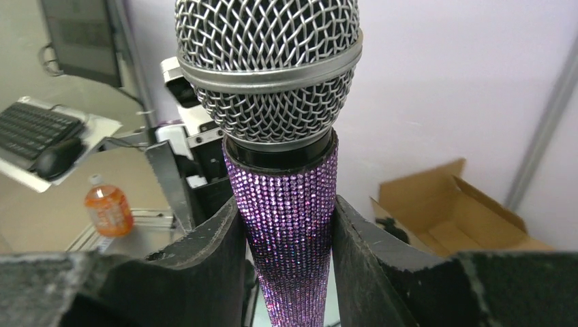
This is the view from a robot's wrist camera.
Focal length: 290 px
> In terms of distance to the camera, which is greater: pixel x=531, y=31 or pixel x=274, y=74?
Pixel x=531, y=31.
> how about pixel x=302, y=159, is it farther than 0.2 meters from the camera
No.
> For this image, determine the depth of pixel x=485, y=92. (in metres) No need to be exact.
~0.70 meters.
> Camera-to-pixel x=487, y=28 range? (in metres) No need to be exact.
~0.63 meters.
> Of pixel x=482, y=148 and pixel x=268, y=87, is the latter farther from the camera?
No.
